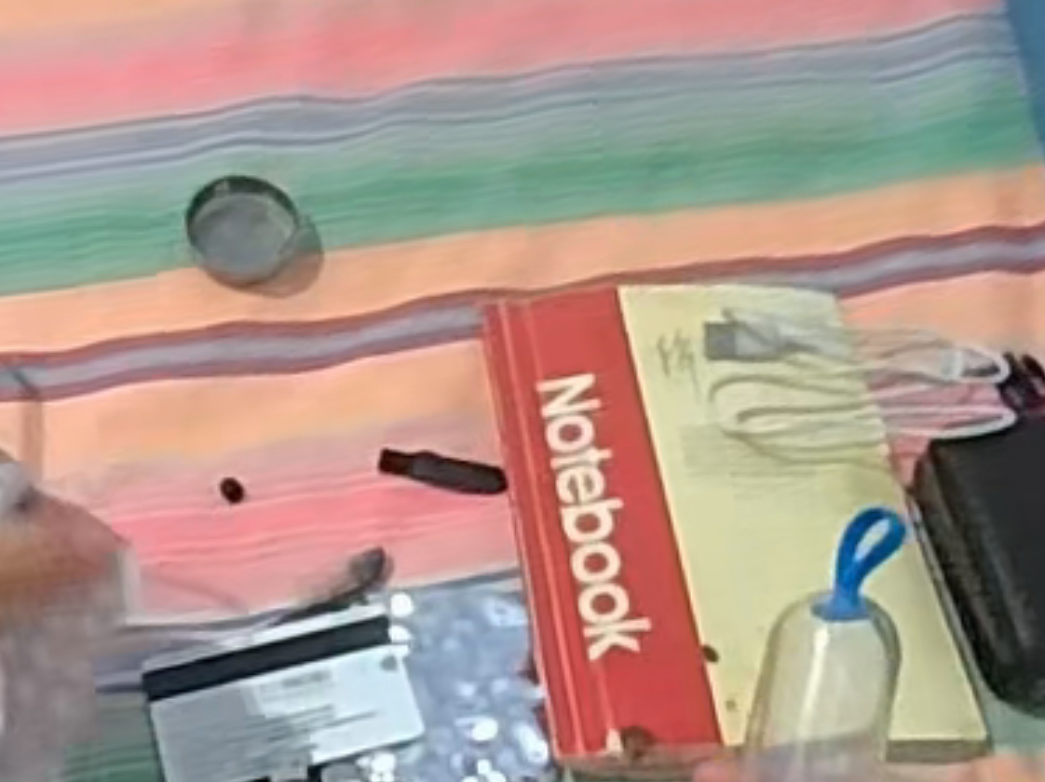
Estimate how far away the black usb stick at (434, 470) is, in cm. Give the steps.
Edges: (376, 459), (507, 487)
True span ≈ 4.8 cm
Span in the image = √((507 − 376)² + (487 − 459)²) = 134 px
Focal length ≈ 1570 px
Distance from the camera = focal length × true span / span in the image = 1570 × 4.8 / 134 = 56.2 cm
